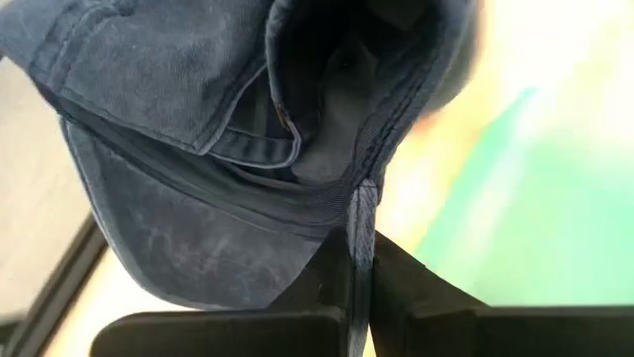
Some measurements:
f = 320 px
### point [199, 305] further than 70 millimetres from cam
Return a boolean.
true

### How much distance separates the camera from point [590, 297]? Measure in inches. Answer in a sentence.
The depth of point [590, 297] is 11.3 inches.

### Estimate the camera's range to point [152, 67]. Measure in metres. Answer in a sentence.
The range from the camera to point [152, 67] is 0.127 metres.

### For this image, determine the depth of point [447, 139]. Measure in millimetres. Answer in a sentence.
Point [447, 139] is at a depth of 309 millimetres.

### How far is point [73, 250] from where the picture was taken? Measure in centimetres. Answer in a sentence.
The distance between the lens and point [73, 250] is 30.1 centimetres.

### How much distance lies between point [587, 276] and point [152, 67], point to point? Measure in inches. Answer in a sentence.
Point [587, 276] and point [152, 67] are 14.8 inches apart.

